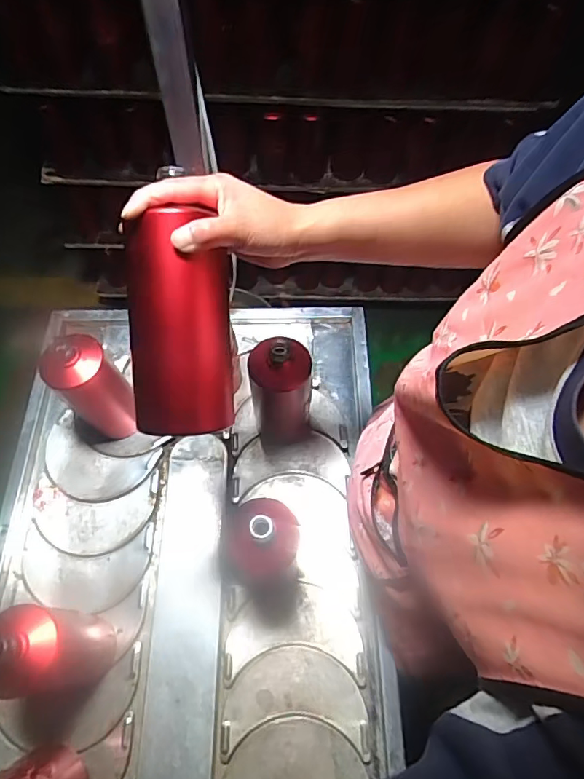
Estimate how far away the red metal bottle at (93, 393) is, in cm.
73.2
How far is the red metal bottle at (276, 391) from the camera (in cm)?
73.6
